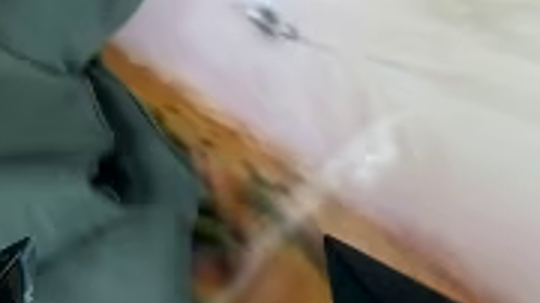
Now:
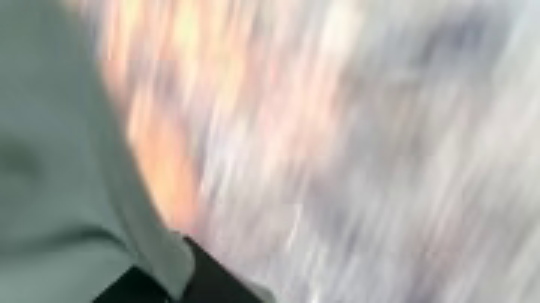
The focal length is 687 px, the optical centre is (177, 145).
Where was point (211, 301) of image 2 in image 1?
on the gripper
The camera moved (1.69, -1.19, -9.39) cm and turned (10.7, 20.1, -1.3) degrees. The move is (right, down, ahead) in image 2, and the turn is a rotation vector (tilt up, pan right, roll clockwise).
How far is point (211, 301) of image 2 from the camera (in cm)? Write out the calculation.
Match in image 1: it moves with the camera, so can't triangulate
Depth by eye: about 14.9 cm
